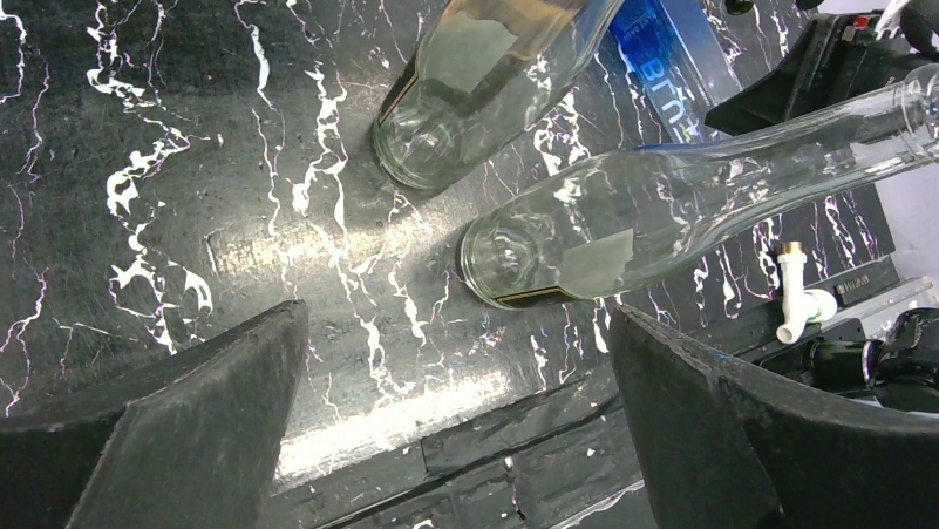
end effector approach distance the bottle at (509, 42) = 14.8 centimetres
the bottle at (509, 42) left/right of gripper = right
